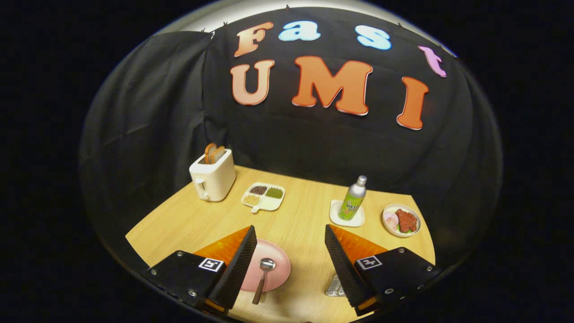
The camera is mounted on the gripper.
Q1. What's the camera's distance to point <271, 203>, in centimeters? Leave out the unit.
A1. 53.7

Q2. Where in the image do you see the bottle, and how far from the camera (in centimeters)?
A2. <352, 198>, 41.3 cm

Q3. Is it the case that point <363, 116> is closer to the camera than point <395, 253>?
A3. No.

Q4. When you look at this picture and think about how far things are from the camera, which would you say is nearer, the pink plate at <279, 264> or point <371, 215>?
A4. pink plate at <279, 264>

